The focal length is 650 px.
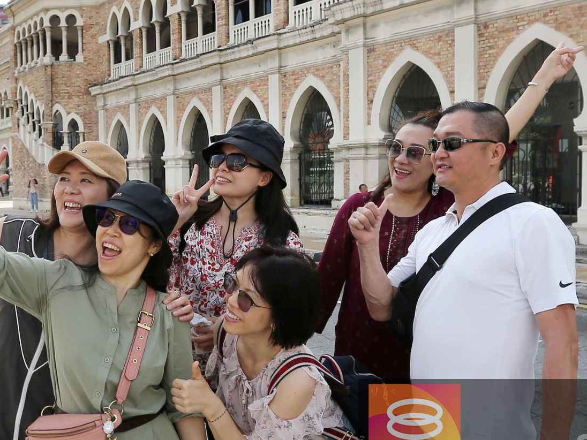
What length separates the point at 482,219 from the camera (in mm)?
1980

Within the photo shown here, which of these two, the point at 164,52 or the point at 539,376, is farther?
the point at 164,52

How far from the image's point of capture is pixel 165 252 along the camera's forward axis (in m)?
2.02

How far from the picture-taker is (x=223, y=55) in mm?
19829

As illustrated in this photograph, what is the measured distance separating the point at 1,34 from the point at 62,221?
128 feet

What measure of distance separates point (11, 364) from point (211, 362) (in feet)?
2.24

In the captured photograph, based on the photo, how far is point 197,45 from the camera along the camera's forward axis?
2149 centimetres

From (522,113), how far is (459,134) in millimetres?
680

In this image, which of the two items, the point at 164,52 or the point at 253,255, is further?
the point at 164,52

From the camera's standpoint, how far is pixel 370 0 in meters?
15.0

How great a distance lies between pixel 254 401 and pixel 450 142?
3.39 feet

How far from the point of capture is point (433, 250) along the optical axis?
7.08 ft

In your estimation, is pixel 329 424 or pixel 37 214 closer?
pixel 329 424

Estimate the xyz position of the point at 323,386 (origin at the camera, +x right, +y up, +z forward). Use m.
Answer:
(0.09, -0.52, 2.05)

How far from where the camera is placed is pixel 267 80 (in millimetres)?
18897

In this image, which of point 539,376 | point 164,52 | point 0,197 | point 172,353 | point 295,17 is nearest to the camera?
point 172,353

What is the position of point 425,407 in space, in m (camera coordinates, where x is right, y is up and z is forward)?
(0.41, -0.59, 2.10)

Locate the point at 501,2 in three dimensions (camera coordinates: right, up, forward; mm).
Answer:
(4046, 4261, 12851)

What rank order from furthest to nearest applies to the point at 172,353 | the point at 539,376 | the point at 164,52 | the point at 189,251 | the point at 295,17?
the point at 164,52, the point at 295,17, the point at 539,376, the point at 189,251, the point at 172,353

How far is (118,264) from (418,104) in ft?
51.8

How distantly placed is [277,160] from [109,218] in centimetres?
91

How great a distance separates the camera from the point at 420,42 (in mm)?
14355

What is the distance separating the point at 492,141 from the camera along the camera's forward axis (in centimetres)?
206
